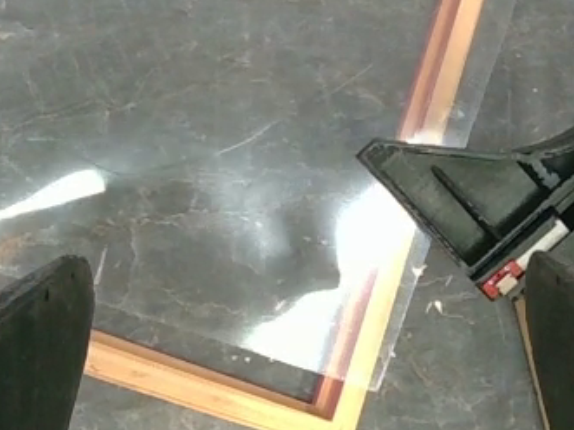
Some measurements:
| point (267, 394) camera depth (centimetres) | 39.9 |
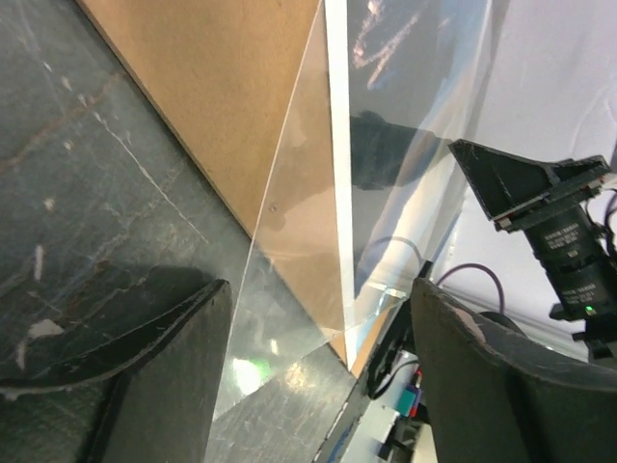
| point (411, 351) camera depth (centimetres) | 54.8 |
